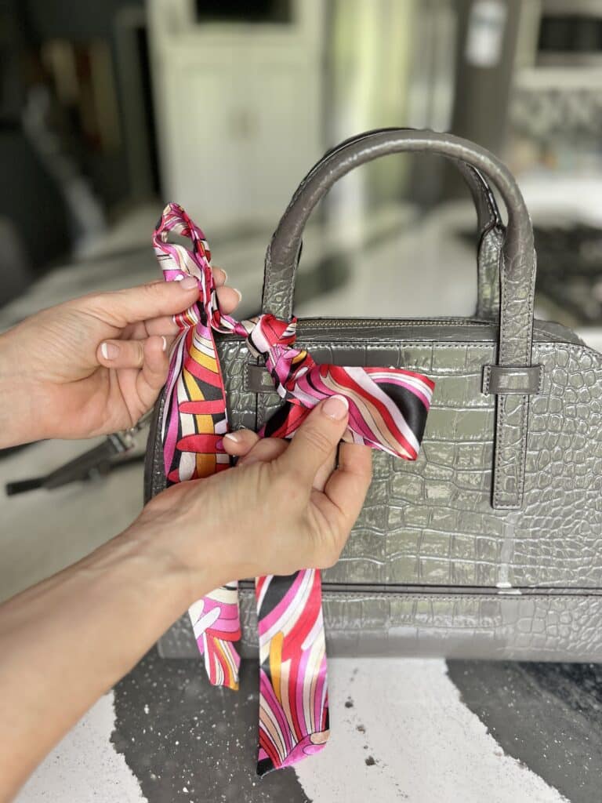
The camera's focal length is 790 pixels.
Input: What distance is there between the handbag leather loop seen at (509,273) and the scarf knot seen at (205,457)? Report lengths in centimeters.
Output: 17.8
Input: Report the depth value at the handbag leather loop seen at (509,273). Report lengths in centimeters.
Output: 38.6
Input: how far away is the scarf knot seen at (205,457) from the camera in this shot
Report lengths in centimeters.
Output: 40.5
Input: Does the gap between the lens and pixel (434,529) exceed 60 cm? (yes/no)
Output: No
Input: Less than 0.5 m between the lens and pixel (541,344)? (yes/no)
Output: Yes
